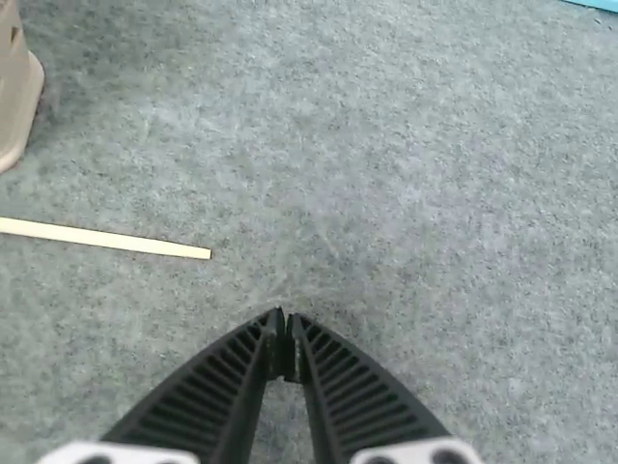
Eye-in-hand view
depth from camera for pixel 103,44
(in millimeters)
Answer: That's 215 mm.
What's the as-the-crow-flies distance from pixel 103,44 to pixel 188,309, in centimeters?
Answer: About 14.0 cm apart.
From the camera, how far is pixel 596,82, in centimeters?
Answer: Somewhere near 35.5 cm.
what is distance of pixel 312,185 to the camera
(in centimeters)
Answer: Around 22.0 cm.
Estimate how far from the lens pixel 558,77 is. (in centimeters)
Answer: About 34.0 cm.
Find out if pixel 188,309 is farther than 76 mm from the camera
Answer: Yes
